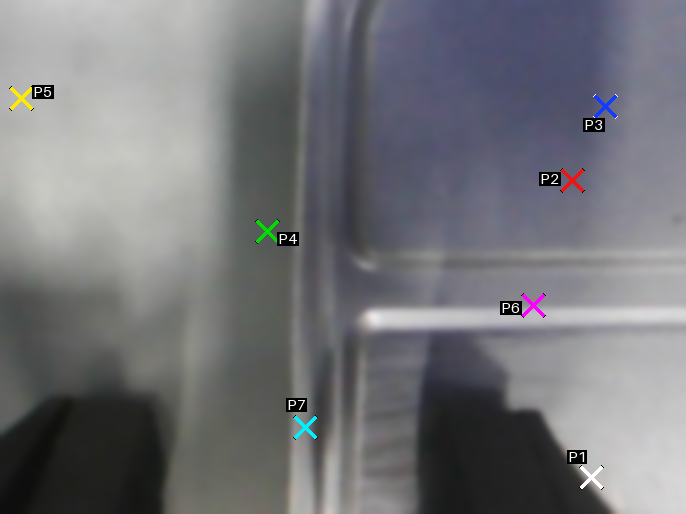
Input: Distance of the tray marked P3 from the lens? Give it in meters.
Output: Estimated at 0.120 m.
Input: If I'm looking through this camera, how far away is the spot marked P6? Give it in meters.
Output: About 0.127 m from the camera.
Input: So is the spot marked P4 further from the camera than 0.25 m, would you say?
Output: no
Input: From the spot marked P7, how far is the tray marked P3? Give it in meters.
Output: approx 0.056 m
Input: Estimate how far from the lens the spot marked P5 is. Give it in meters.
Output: Approximately 0.113 m.
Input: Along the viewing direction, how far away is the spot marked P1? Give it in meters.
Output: Depth: 0.137 m.
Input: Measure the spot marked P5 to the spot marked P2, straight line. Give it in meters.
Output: Around 0.070 m.
